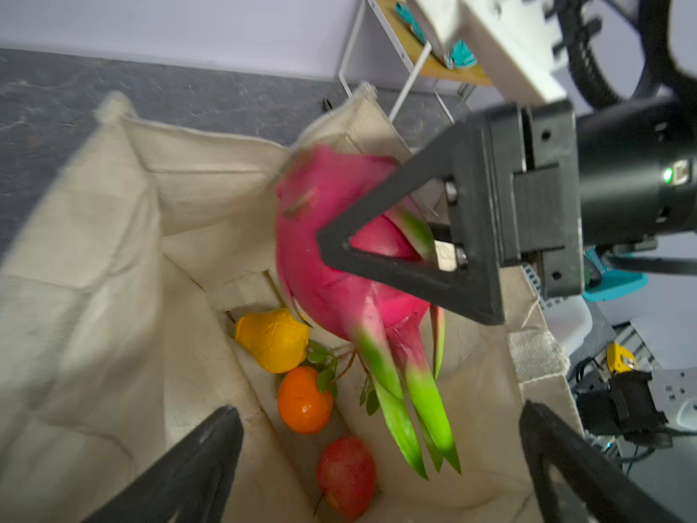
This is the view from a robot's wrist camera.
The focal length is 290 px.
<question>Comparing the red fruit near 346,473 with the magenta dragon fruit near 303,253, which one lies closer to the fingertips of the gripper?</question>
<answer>The magenta dragon fruit</answer>
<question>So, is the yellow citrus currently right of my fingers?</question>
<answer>Nope</answer>
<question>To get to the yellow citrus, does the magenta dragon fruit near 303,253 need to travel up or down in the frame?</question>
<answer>Down</answer>
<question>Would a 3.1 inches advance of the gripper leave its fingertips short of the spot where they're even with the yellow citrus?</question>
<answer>Yep</answer>
